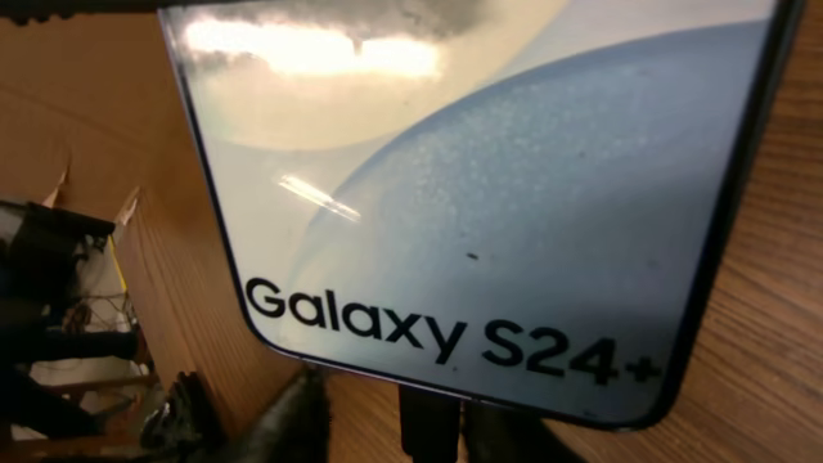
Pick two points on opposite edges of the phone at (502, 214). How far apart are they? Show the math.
Real span ≈ 7.4 cm
Edge pixels: (216, 214), (733, 214)
Span in pixels = 733 - 216 = 517 px
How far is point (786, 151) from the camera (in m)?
0.219
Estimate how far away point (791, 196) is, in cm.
21.3
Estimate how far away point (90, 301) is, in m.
2.775
